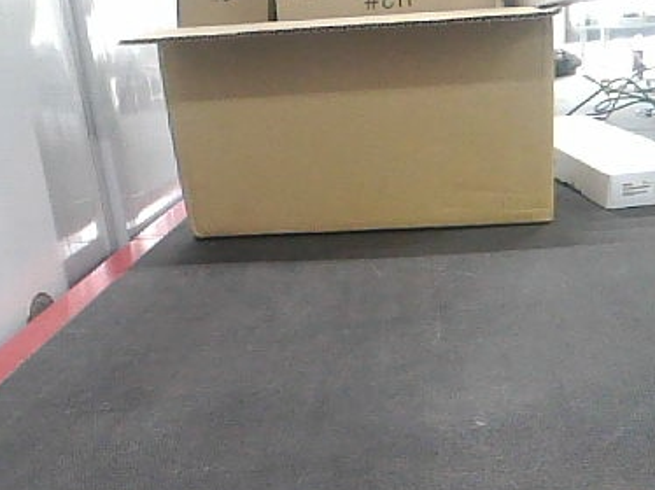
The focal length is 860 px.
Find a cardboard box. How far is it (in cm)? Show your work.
Location: (408, 119)
Opposite edges: (173, 130), (552, 113)
Size in pixels = sqrt((552 - 173)^2 + (130 - 113)^2) = 379 px
Physical size ≈ 45.6 cm
Depth = focal length * physical size / size in pixels = 860 * 45.6 / 379 = 103.5 cm
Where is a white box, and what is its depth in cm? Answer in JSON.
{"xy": [622, 170], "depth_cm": 110.5}
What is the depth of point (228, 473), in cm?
52.7
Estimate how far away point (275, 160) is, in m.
1.06
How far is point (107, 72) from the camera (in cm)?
117.9
